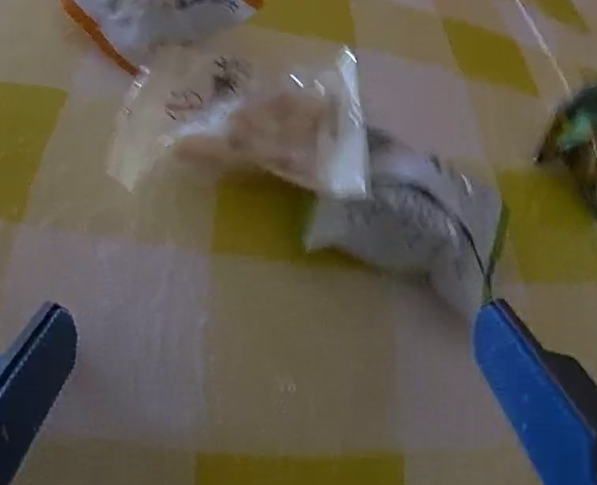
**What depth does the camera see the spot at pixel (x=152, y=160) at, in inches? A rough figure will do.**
about 6 in

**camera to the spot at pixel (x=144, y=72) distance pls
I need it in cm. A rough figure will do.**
about 16 cm

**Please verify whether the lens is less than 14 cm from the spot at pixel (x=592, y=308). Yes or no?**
no

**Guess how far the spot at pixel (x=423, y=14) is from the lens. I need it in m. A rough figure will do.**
about 0.24 m

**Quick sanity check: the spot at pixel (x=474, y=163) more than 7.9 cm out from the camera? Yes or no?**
yes

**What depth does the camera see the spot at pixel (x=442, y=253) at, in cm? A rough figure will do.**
about 14 cm

